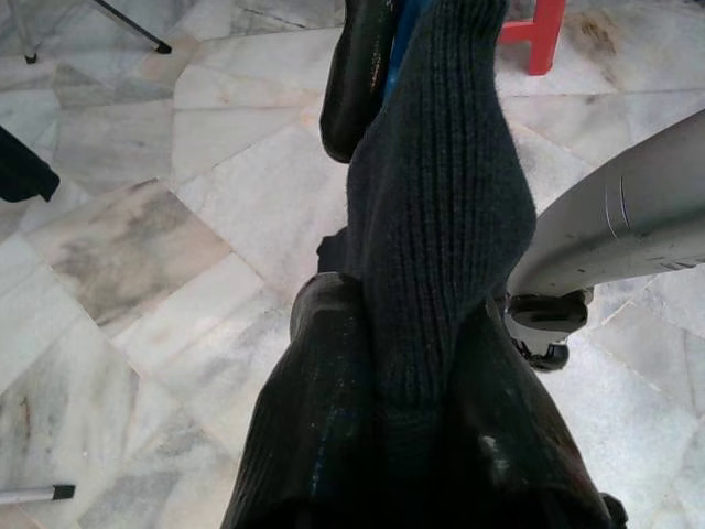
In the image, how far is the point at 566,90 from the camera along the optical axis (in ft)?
3.384

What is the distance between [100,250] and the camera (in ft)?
3.320

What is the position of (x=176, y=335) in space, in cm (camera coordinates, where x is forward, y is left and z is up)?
(91.7, 37.7, -15.3)

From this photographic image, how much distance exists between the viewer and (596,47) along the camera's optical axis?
3.508ft

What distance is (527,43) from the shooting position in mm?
1101

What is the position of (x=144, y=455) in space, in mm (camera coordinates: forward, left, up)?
(839, 408, -371)

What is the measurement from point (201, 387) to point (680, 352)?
2.973 feet

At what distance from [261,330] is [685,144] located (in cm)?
77.7

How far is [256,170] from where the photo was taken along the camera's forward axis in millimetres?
1046

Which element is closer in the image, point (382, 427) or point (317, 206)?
point (382, 427)

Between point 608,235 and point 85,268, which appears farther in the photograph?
point 85,268

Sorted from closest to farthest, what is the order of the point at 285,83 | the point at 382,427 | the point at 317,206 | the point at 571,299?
the point at 382,427, the point at 571,299, the point at 317,206, the point at 285,83

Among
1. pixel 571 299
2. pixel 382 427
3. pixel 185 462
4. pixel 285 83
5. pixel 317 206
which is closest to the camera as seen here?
pixel 382 427

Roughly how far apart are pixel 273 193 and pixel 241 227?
0.107 metres

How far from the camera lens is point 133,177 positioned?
1.076m

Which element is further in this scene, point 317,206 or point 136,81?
point 136,81

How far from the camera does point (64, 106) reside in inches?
46.72

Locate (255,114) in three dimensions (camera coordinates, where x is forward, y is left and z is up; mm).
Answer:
(1111, 259, 373)

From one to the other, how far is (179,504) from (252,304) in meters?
0.390

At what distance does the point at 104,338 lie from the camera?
0.934 metres

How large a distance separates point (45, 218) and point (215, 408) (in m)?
0.651

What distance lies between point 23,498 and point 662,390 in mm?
1151

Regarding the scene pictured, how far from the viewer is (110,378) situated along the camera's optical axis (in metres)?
0.901
